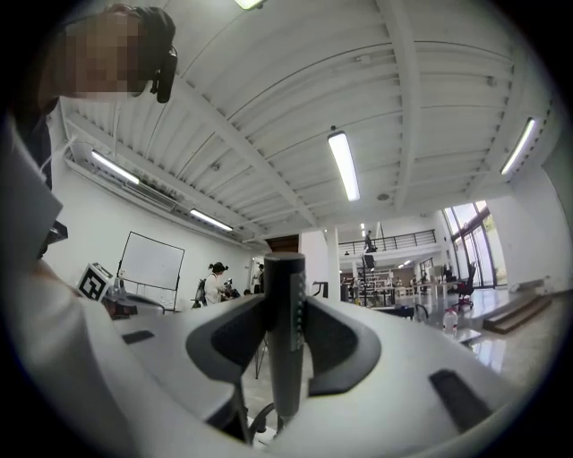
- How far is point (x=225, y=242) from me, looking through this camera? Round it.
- About 454 cm
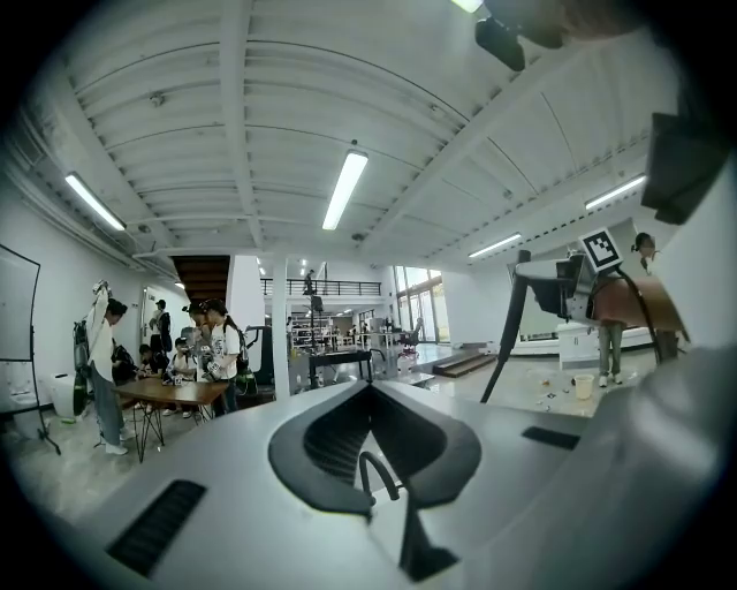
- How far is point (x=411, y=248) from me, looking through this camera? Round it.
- About 374 cm
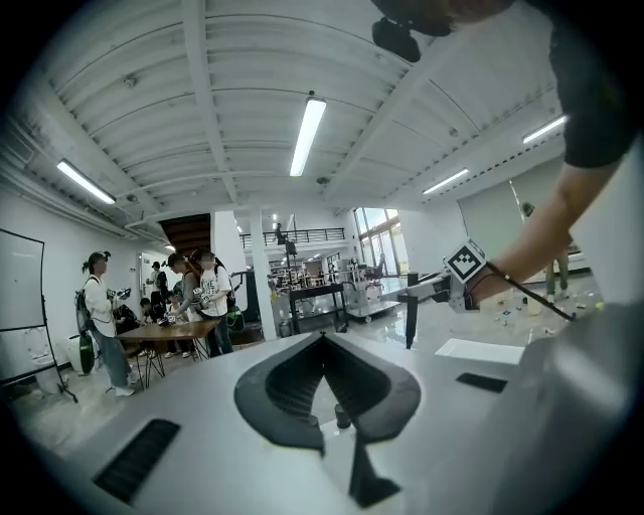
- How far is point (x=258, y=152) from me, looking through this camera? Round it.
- About 184 cm
